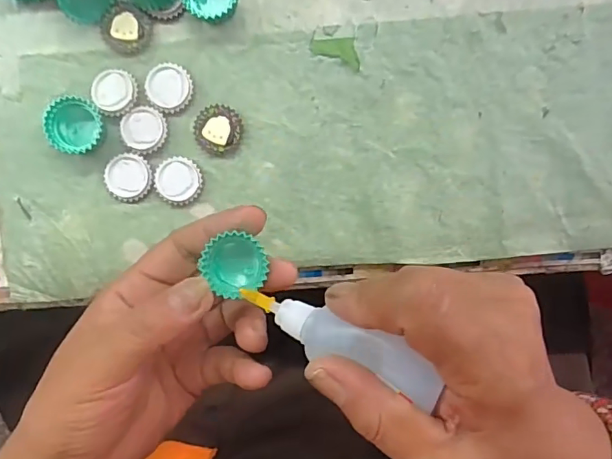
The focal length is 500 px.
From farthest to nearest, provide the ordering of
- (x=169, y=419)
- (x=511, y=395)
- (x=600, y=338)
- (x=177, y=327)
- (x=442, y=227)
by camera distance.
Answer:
(x=600, y=338), (x=442, y=227), (x=169, y=419), (x=177, y=327), (x=511, y=395)

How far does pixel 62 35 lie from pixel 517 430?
32.1 cm

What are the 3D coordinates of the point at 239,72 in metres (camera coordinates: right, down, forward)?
(-0.038, -0.092, 0.308)

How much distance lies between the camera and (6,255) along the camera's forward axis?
306 mm

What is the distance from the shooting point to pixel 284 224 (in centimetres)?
30.2

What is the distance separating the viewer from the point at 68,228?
30.8 centimetres

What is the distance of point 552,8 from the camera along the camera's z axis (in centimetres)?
30.0

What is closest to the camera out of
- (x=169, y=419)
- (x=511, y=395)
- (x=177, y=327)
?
(x=511, y=395)

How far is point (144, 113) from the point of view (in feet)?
1.004

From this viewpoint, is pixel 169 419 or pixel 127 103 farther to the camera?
pixel 127 103

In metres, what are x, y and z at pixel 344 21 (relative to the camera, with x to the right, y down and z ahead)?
(0.024, -0.123, 0.307)

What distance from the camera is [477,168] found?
0.298m

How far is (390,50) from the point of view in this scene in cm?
30.5

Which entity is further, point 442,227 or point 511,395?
point 442,227

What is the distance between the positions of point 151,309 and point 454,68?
0.219m

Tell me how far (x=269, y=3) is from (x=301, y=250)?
14.8 cm

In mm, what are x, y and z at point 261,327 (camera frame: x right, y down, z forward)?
(-22, 50, 245)

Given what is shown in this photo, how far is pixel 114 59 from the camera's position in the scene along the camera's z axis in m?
0.312

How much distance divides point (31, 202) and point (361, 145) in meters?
0.199

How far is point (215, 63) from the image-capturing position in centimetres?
30.9

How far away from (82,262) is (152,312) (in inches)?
3.94

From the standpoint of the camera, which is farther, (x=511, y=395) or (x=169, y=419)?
(x=169, y=419)

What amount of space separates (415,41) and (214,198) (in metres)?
0.153
